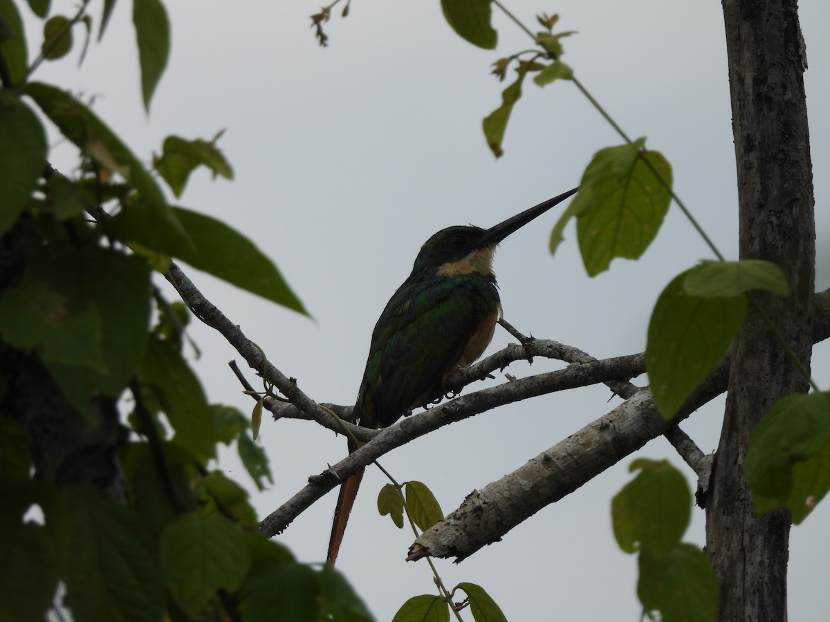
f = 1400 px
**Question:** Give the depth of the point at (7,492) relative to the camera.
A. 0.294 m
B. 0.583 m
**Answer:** B. 0.583 m

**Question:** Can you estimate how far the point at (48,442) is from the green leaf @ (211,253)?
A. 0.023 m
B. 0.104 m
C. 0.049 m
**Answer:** B. 0.104 m

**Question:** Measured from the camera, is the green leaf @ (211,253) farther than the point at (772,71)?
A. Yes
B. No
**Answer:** B. No

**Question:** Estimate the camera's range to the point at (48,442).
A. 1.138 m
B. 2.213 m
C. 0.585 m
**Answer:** C. 0.585 m

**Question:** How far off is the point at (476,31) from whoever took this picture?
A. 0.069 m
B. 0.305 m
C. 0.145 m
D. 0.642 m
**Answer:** D. 0.642 m

